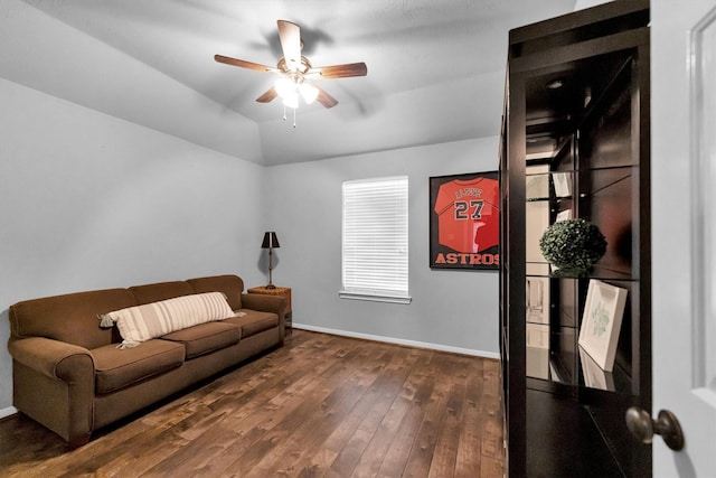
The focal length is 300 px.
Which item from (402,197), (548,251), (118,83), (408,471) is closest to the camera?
(548,251)

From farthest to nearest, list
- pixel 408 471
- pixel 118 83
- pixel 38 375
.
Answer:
pixel 118 83, pixel 38 375, pixel 408 471

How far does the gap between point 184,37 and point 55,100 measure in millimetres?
1344

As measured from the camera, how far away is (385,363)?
328 centimetres

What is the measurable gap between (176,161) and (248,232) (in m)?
1.38

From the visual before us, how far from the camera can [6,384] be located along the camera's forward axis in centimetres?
228

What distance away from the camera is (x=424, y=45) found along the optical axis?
2.37m

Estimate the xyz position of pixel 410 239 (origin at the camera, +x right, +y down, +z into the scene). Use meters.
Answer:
(0.67, 0.00, 3.85)

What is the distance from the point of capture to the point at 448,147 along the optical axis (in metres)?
3.63

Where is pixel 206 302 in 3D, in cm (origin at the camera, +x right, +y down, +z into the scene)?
(-165, 69, 325)

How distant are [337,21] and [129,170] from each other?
2.56 m

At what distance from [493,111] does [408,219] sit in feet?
4.97

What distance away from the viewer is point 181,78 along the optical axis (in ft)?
9.47

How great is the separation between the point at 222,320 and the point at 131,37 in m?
2.64

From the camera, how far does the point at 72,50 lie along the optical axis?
2307 mm

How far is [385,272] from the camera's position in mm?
4086

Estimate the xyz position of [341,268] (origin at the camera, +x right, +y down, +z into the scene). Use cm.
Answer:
(-23, 42, 429)

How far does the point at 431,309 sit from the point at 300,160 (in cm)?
282

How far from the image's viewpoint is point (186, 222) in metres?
3.66

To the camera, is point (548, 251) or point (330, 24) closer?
point (548, 251)

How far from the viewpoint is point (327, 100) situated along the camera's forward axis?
2.59 meters

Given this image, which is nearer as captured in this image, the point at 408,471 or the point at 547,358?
the point at 547,358

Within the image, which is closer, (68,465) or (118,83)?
(68,465)
